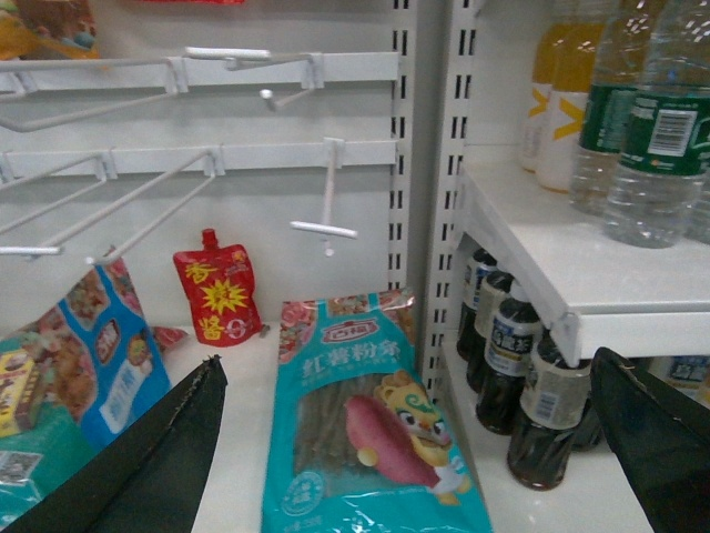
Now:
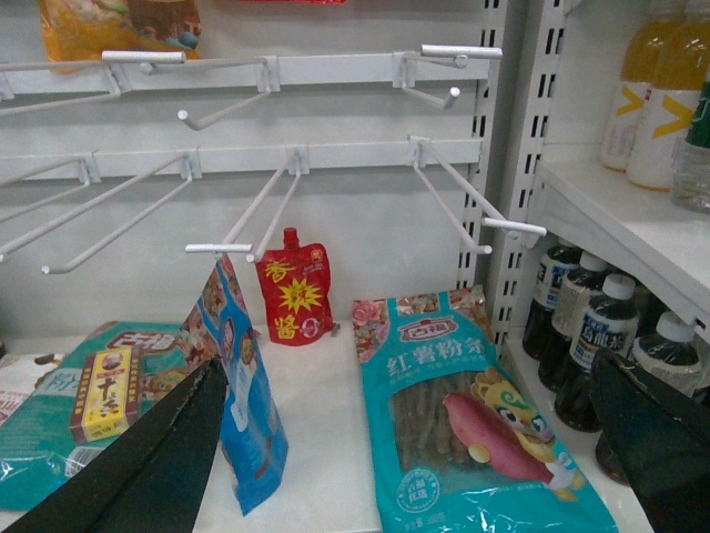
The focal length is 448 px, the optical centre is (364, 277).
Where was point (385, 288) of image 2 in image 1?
[317, 289]
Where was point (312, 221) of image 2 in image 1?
[235, 222]
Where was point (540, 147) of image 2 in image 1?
[461, 148]
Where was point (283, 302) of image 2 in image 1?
[206, 303]
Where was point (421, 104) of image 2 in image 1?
[336, 105]
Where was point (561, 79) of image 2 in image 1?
[477, 80]
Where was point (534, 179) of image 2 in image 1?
[457, 180]
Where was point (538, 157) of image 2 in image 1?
[460, 158]
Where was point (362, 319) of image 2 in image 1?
[290, 320]
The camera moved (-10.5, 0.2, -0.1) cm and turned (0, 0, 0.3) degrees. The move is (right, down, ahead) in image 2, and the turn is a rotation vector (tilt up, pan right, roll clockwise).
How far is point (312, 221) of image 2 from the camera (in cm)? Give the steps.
In image 1: (235, 222)
Lens distortion: small
Corrected for the turn = (235, 222) rotated by (0, 0, -0.3) degrees = (235, 223)
Shift in x = 235 - 312 = -77 px
Pixels from centre = 235 - 364 = -129 px
Depth = (focal length * move right - pixels from centre * move ahead) / shift = (448 * (-10.5) - (-129) * (-0.1)) / (-77) = (-4704 - 12.9) / (-77) = -4716.9 / (-77) = 61.3 cm
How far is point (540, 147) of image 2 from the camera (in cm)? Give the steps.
In image 1: (461, 148)
Lens distortion: small
Corrected for the turn = (461, 148) rotated by (0, 0, -0.3) degrees = (460, 147)
Shift in x = 460 - 540 = -80 px
Pixels from centre = 460 - 364 = 96 px
Depth = (focal length * move right - pixels from centre * move ahead) / shift = (448 * (-10.5) - 96 * (-0.1)) / (-80) = (-4704 - (-9.6)) / (-80) = -4694.4 / (-80) = 58.7 cm
